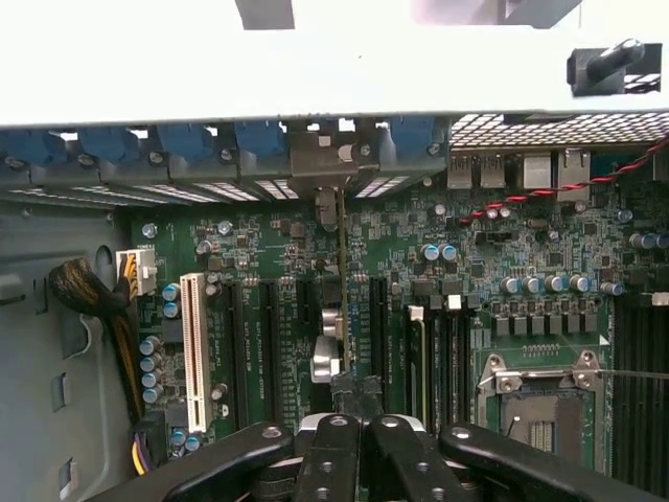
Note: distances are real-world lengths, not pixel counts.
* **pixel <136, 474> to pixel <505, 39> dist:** 26.7 cm
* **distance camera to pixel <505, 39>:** 7.9 cm
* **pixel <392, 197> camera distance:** 23.0 cm
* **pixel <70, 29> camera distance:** 7.5 cm
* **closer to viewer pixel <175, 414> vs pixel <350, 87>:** Pixel <350, 87>
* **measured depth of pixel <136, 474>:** 23.0 cm
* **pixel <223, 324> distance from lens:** 23.0 cm
